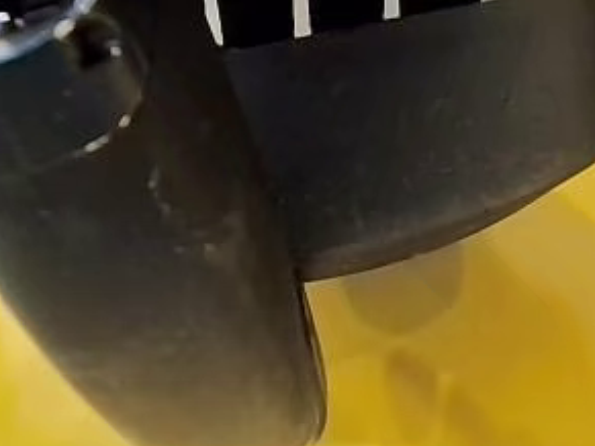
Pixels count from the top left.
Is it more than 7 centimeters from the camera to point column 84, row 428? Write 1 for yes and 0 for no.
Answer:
1
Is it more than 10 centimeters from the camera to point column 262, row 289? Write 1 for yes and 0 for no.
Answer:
0
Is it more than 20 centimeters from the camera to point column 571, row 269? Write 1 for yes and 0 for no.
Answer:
0
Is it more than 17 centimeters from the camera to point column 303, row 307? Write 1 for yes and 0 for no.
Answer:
0
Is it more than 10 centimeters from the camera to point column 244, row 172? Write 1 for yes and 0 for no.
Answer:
0
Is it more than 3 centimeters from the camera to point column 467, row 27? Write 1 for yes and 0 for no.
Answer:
1
